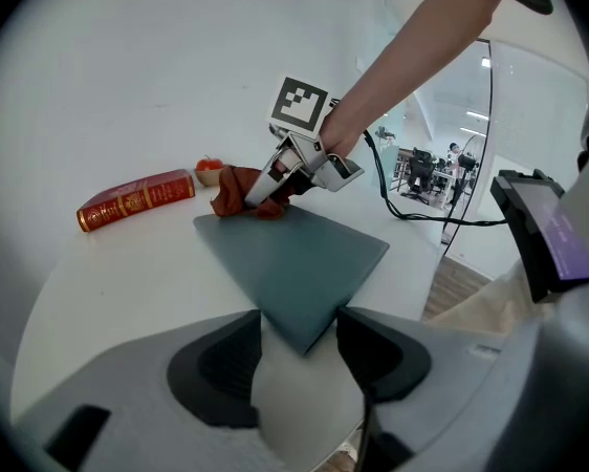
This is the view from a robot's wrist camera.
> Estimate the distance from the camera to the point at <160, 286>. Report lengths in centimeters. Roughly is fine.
13
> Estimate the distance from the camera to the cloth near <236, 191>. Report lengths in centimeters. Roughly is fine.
22
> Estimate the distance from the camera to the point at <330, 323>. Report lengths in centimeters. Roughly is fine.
10
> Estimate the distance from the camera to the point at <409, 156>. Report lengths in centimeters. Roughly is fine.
244
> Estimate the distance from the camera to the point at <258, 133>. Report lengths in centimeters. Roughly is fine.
54
